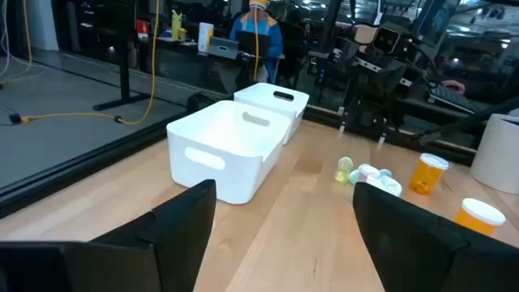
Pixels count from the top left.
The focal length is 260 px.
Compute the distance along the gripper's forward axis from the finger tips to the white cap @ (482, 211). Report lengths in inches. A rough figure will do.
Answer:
8 in
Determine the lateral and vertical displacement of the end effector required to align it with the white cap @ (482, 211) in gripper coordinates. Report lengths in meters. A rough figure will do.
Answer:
0.27 m to the right, 0.13 m down
